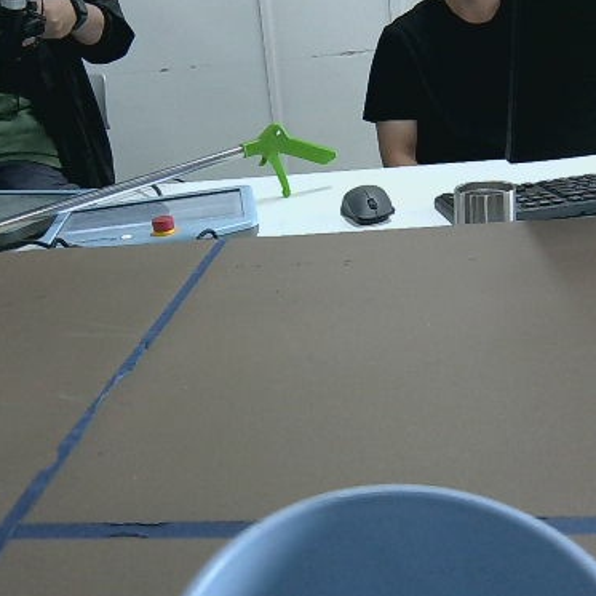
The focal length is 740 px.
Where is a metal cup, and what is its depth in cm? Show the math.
Position in the image: (481, 200)
Endpoints: (454, 202), (515, 202)
Span in pixels = 515 - 454 = 61 px
Physical span: about 5.6 cm
Depth = focal length * physical span / span in pixels = 740 * 5.6 / 61 = 67.9 cm
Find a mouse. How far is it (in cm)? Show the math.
Position in the image: (365, 203)
Endpoints: (342, 205), (392, 205)
Span in pixels = 392 - 342 = 50 px
Physical span: about 7.2 cm
Depth = focal length * physical span / span in pixels = 740 * 7.2 / 50 = 106.6 cm
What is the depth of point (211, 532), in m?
0.310
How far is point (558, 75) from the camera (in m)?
0.681
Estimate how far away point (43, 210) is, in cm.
106.5
